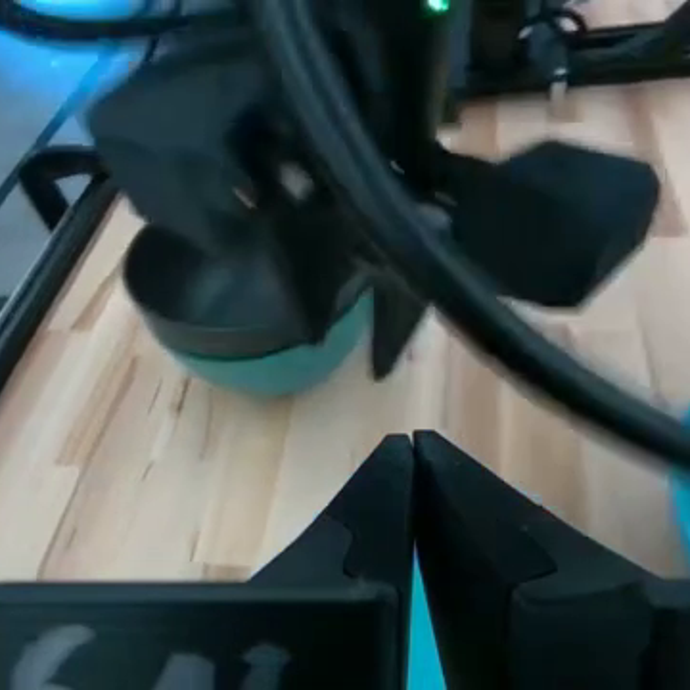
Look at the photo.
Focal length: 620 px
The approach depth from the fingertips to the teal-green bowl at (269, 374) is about 23.0 cm.
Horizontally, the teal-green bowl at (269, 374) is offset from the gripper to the left.
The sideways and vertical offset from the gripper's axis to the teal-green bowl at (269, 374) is 5.6 cm left and 7.7 cm down.
